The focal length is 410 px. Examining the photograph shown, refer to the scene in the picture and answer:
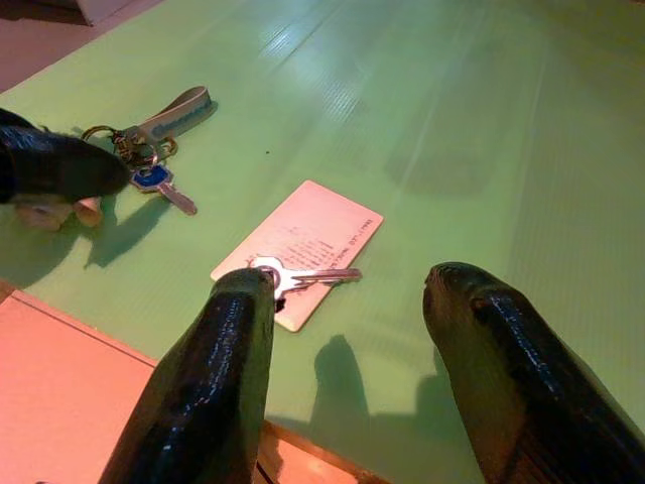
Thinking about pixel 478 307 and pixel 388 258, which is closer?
pixel 478 307

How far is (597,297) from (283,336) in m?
0.137

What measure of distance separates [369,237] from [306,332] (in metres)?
0.056

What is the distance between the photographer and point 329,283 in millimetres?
180

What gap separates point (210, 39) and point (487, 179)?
0.801ft

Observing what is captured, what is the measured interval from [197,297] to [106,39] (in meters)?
0.271

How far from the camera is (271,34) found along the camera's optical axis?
330 mm

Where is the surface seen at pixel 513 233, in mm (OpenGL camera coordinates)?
(93, 2, -201)

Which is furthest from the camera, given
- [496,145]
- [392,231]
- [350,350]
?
[496,145]

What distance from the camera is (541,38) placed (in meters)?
0.317

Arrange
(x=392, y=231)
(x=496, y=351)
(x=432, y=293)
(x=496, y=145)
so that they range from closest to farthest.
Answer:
(x=496, y=351) < (x=432, y=293) < (x=392, y=231) < (x=496, y=145)

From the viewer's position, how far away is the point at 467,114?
0.260 metres

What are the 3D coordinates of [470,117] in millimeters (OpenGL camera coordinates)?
(93, 76, -258)

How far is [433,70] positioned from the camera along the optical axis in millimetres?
293

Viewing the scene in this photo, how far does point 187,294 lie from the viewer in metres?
0.180

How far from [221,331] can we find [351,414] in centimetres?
9.8

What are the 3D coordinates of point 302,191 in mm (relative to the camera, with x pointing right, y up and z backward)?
(-11, 25, -218)

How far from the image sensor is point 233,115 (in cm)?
26.2

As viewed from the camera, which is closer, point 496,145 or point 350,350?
point 350,350

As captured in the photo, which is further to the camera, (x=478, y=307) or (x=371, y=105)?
(x=371, y=105)

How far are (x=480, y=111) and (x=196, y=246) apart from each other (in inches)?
7.65

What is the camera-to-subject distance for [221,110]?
0.266m

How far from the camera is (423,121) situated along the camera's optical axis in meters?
0.256
